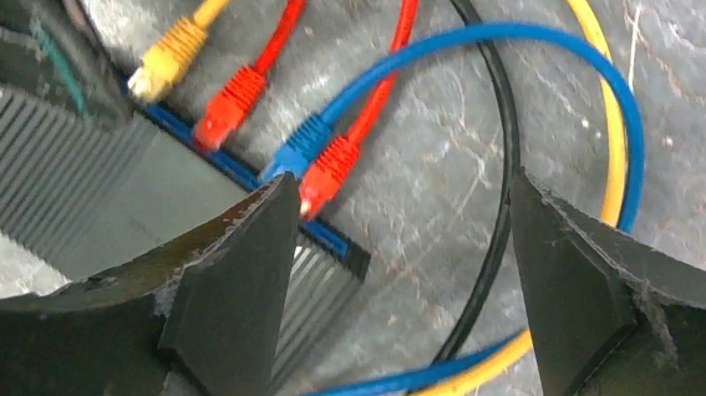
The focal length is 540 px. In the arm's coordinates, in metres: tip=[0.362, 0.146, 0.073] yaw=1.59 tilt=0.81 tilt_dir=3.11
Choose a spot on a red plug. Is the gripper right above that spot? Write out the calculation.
Red plug: pixel (234, 100)
Spot straight below the gripper: (397, 153)
Offset right in the picture ~ -0.060 m
Offset up in the picture ~ 0.021 m
Picture right, in the arm's axes = (cos(yaw), sin(yaw)) = (cos(1.59), sin(1.59)) = (-0.019, 1.000)
Picture up, in the arm's axes = (-sin(yaw), cos(yaw)) = (-1.000, -0.019)
Move = offset right * picture right + offset up * picture up = -0.060 * (-0.019, 1.000) + 0.021 * (-1.000, -0.019) = (-0.020, -0.060) m
Target = tip + move = (0.362, 0.146) + (-0.020, -0.060) = (0.342, 0.086) m
Length of the move = sqrt((-0.020)**2 + (-0.060)**2) = 0.063 m
Lined up (within 0.02 m)? 0.063 >= 0.02, so no
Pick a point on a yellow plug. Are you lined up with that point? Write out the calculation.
Yellow plug: pixel (168, 59)
Spot straight below the gripper: (397, 153)
Offset right in the picture ~ -0.082 m
Offset up in the picture ~ 0.037 m
Picture right, in the arm's axes = (cos(yaw), sin(yaw)) = (cos(1.59), sin(1.59)) = (-0.019, 1.000)
Picture up, in the arm's axes = (-sin(yaw), cos(yaw)) = (-1.000, -0.019)
Move = offset right * picture right + offset up * picture up = -0.082 * (-0.019, 1.000) + 0.037 * (-1.000, -0.019) = (-0.035, -0.083) m
Target = tip + move = (0.362, 0.146) + (-0.035, -0.083) = (0.327, 0.063) m
Length of the move = sqrt((-0.035)**2 + (-0.083)**2) = 0.090 m
Lined up (within 0.02 m)? 0.090 >= 0.02, so no
